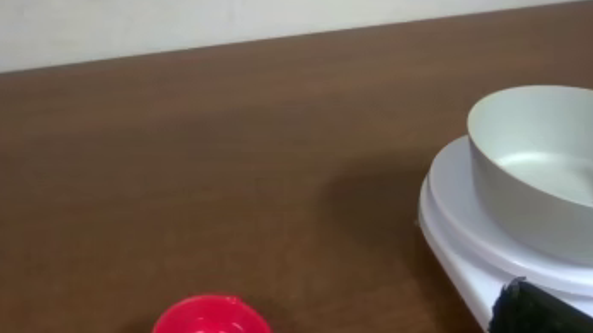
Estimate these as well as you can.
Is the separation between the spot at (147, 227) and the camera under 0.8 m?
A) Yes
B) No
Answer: A
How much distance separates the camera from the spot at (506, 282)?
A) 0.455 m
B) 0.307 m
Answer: B
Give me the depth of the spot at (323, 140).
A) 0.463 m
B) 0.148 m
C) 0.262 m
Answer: A
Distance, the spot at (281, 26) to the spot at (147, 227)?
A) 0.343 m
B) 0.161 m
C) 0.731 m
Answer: A
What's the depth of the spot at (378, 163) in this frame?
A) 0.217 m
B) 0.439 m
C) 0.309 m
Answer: B
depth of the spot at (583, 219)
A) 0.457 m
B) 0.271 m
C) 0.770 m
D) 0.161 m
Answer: B
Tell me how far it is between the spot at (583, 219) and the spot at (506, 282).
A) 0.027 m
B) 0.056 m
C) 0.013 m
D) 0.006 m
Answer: B
